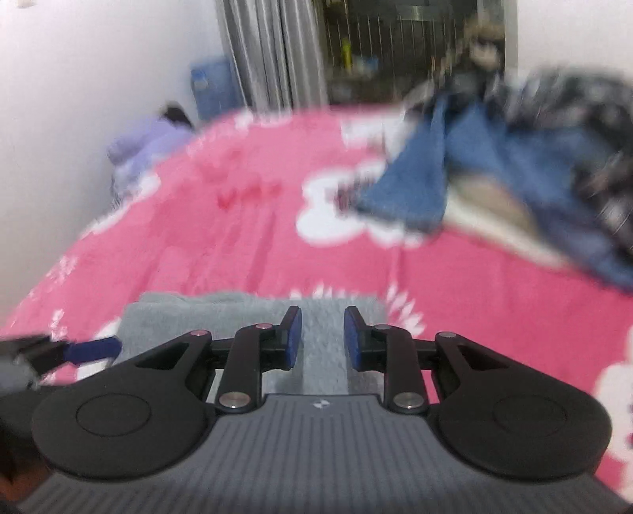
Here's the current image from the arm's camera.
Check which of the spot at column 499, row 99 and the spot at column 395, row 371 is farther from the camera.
the spot at column 499, row 99
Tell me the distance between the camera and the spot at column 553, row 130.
24.5 centimetres
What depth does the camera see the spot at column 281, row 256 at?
33.1 centimetres
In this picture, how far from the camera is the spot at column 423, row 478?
3.5 centimetres
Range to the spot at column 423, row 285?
26.8 centimetres
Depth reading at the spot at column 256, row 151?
61.7 centimetres
